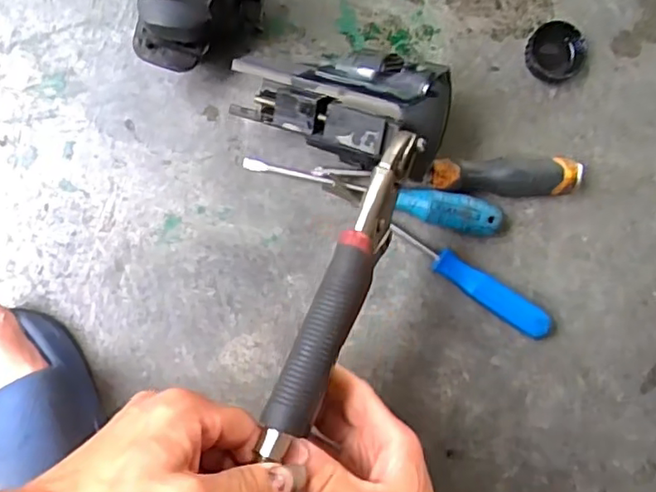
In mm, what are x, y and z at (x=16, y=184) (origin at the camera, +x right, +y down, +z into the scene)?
(-238, -47, 451)

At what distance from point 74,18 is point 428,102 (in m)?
0.28

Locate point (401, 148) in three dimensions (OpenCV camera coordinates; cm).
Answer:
(4.3, -5.7, 34.8)

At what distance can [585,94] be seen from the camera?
0.47 metres

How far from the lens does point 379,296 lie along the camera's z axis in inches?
18.14

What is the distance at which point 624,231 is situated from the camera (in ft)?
1.54

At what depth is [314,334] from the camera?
0.32 meters

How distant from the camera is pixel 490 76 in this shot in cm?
46.4

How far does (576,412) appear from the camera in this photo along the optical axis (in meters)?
0.47

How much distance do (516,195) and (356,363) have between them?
0.18 metres

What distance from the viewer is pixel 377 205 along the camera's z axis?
0.34m

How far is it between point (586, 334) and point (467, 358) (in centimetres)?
9.6

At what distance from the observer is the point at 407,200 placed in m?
0.44

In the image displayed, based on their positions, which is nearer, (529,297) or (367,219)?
(367,219)

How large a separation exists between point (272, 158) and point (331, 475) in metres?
0.24

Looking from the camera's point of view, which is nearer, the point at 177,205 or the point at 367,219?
the point at 367,219

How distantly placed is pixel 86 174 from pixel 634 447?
481 mm

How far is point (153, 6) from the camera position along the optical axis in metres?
0.38

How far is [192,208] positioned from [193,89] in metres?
0.09

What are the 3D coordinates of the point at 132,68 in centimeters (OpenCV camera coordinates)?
(-15.0, -13.7, 45.6)
